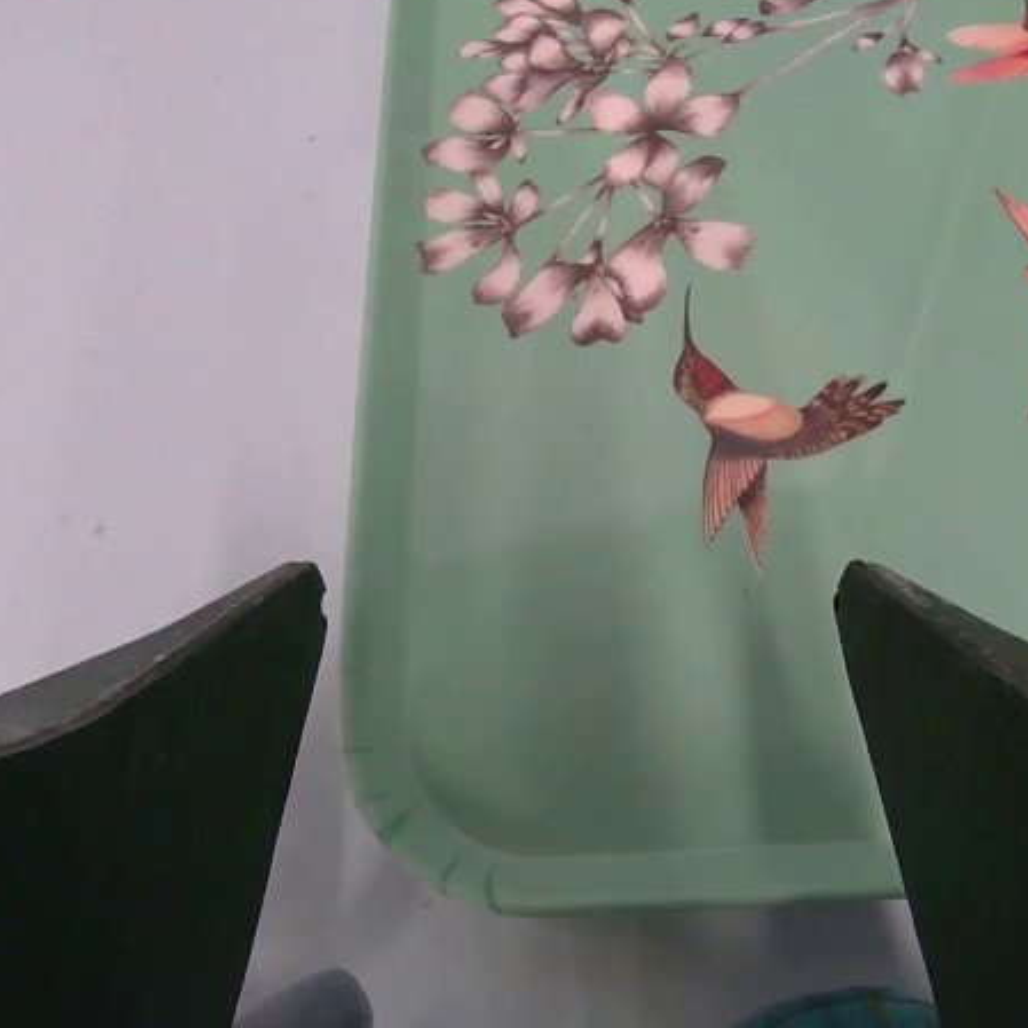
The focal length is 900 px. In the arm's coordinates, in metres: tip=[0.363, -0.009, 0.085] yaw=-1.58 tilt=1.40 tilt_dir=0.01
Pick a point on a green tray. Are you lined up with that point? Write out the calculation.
Green tray: at (598, 713)
Spot straight below the gripper: (618, 696)
Error right in the image ~ -0.005 m
Error up in the image ~ -0.004 m
Image right, in the arm's axes = (cos(yaw), sin(yaw)) = (cos(-1.58), sin(-1.58)) = (-0.009, -1.000)
Image up, in the arm's axes = (-sin(yaw), cos(yaw)) = (1.000, -0.009)
Move = error right * image right + error up * image up = -0.005 * (-0.009, -1.000) + (-0.004) * (1.000, -0.009) = (-0.004, 0.005) m
Goal = tip + move = (0.363, -0.009) + (-0.004, 0.005) = (0.359, -0.004) m
Length of the move = sqrt((-0.004)**2 + 0.005**2) = 0.006 m
Lined up (within 0.02 m)? 0.006 < 0.02, so yes
